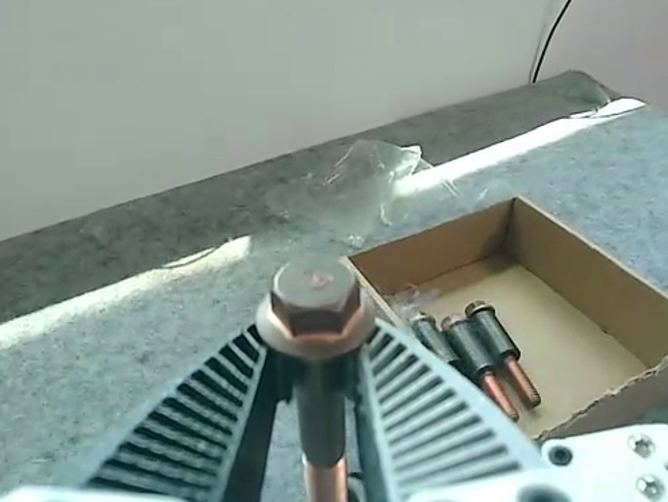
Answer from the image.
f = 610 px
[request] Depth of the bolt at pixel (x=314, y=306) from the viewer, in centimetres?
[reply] 10.7 centimetres.
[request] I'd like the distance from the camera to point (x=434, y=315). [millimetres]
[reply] 406 millimetres.
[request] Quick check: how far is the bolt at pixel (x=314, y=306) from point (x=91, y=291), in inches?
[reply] 14.3 inches.
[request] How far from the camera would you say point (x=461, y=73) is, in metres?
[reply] 0.645 metres.
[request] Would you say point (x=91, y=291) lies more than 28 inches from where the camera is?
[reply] No.
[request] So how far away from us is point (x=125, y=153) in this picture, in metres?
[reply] 0.492 metres.
